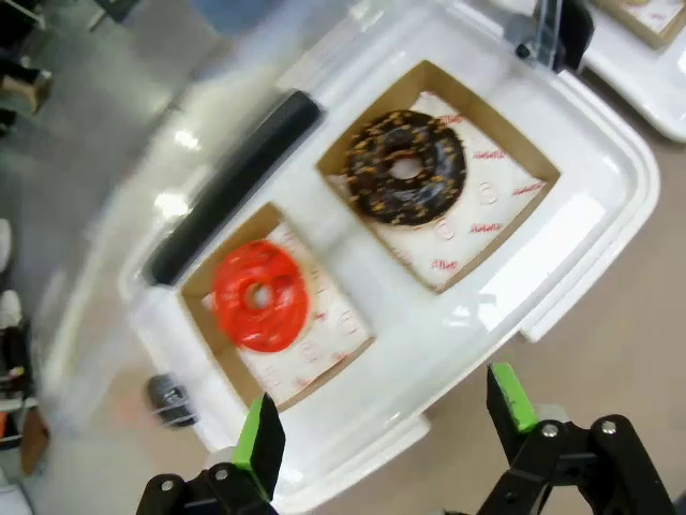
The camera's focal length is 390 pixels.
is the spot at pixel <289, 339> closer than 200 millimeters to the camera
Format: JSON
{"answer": false}
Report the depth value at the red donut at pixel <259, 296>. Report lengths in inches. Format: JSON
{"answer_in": 12.4}
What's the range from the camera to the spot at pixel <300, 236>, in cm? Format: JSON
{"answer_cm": 31.2}
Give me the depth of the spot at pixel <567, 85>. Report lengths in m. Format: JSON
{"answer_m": 0.251}
